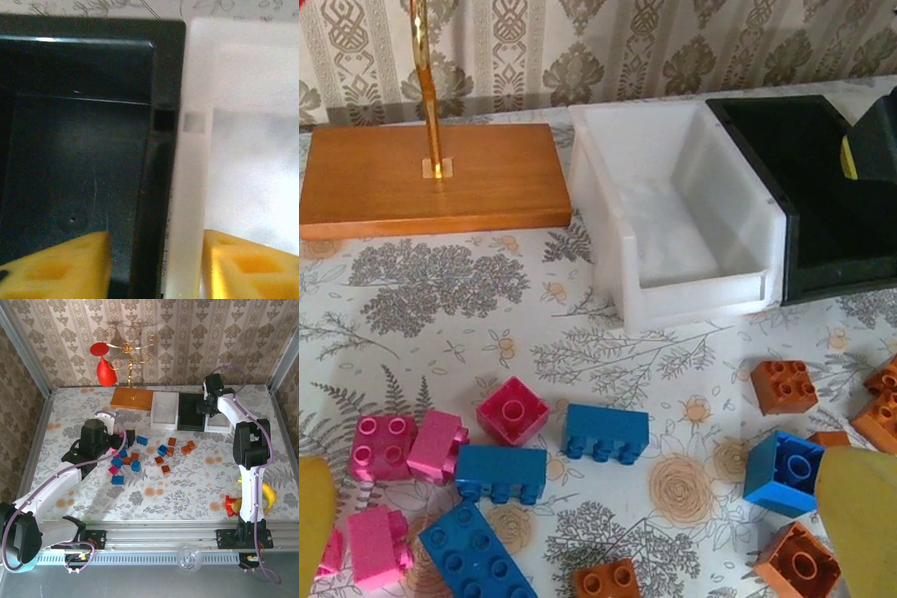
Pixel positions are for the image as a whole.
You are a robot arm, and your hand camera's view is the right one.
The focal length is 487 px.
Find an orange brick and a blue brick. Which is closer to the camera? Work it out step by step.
Orange brick: at (785, 387), depth: about 32.0 cm
Blue brick: at (607, 431), depth: about 27.7 cm
Depths: 27.7 < 32.0
Answer: blue brick
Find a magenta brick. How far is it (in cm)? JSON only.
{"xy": [513, 412], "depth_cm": 29.6}
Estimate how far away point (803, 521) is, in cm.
29.1
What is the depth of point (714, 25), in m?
0.518
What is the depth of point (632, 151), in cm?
42.0
